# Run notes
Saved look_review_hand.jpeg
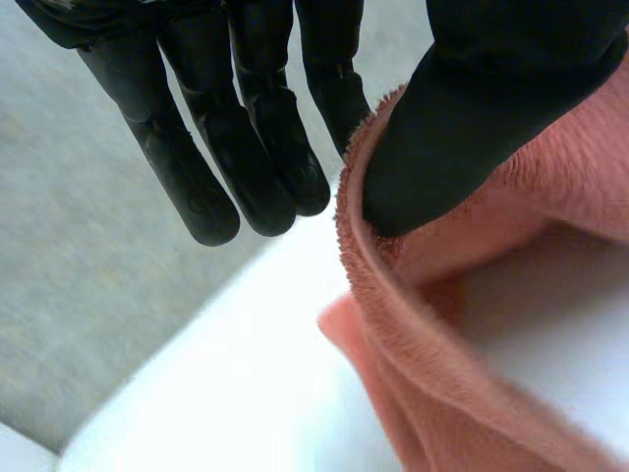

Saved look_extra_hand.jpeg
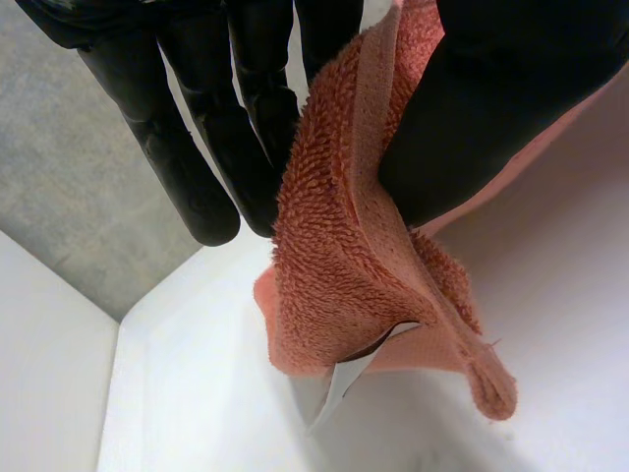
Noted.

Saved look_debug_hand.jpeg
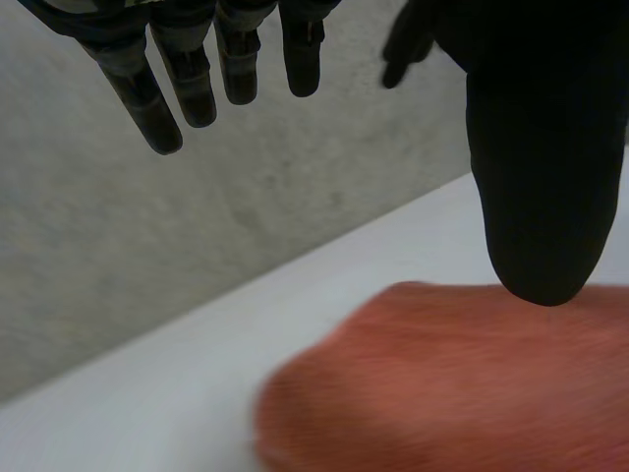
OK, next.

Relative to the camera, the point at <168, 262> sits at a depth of 61.3 cm.
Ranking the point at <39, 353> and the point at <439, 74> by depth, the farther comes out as the point at <439, 74>.
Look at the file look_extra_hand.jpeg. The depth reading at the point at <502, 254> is 28.4 cm.
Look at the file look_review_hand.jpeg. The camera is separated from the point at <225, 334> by 58.9 cm.
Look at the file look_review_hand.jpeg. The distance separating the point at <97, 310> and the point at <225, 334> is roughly 22.7 cm.
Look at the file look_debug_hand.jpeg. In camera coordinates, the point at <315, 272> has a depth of 60.4 cm.
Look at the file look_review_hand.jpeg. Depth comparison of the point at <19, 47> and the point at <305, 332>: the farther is the point at <19, 47>.
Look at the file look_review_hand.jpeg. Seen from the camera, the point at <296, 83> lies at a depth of 73.5 cm.
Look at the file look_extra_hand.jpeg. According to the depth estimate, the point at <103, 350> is 56.8 cm from the camera.
